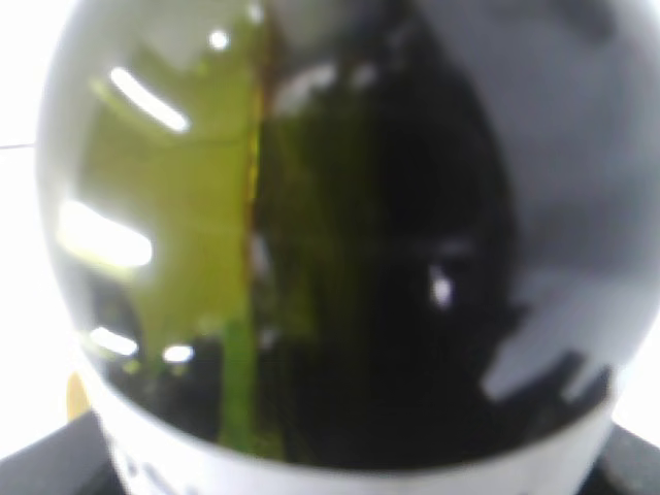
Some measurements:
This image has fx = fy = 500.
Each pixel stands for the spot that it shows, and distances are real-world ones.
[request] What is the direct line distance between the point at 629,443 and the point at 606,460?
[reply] 0.9cm.
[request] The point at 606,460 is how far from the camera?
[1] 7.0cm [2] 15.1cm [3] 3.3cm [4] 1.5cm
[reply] 1
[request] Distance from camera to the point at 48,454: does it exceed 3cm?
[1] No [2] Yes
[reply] 2
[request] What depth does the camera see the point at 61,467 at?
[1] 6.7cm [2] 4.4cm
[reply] 1
